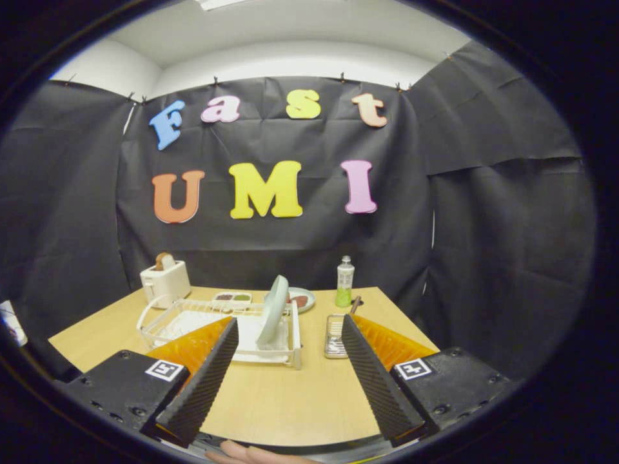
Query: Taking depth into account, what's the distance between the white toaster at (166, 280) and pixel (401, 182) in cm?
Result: 120.9 centimeters
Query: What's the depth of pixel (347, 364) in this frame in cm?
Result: 38.6 centimeters
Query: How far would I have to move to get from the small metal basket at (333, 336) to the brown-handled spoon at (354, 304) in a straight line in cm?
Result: 27.6 centimeters
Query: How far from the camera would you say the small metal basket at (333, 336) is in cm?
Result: 45.4 centimeters
